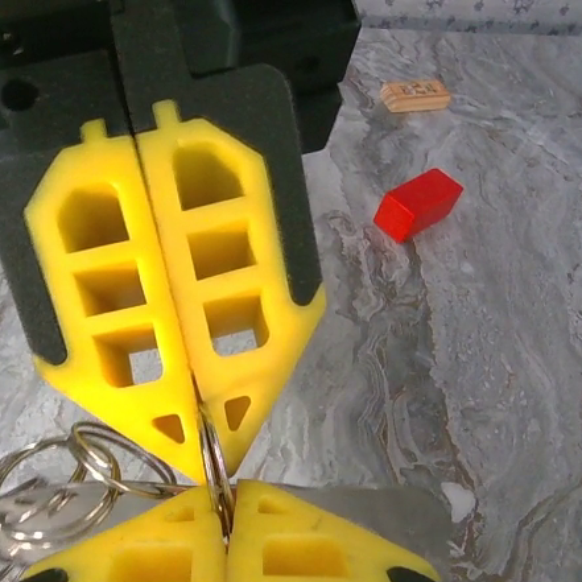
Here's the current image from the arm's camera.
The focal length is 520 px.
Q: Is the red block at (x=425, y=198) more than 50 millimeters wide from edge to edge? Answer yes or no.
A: no
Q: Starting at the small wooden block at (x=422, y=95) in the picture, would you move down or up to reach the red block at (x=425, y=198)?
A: down
